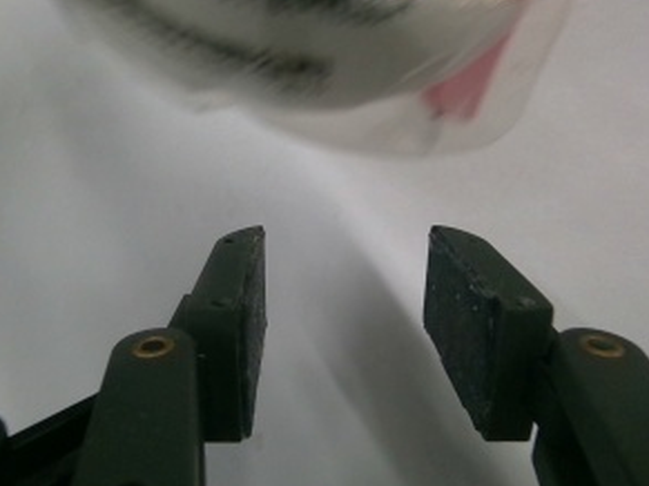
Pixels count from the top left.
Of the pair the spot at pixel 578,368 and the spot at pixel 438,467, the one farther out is the spot at pixel 438,467.
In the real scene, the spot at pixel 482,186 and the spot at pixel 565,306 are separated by 1.7 inches, point to point.
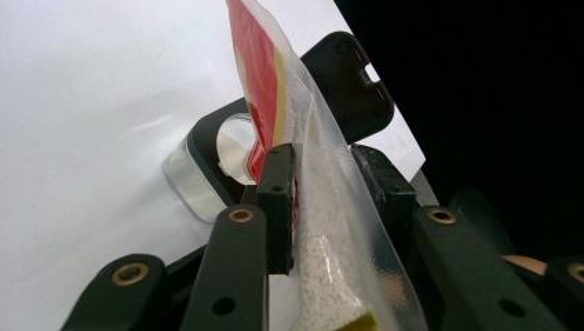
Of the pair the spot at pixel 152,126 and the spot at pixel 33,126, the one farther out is the spot at pixel 152,126.
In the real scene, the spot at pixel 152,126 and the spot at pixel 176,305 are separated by 9.0 inches, point to point.
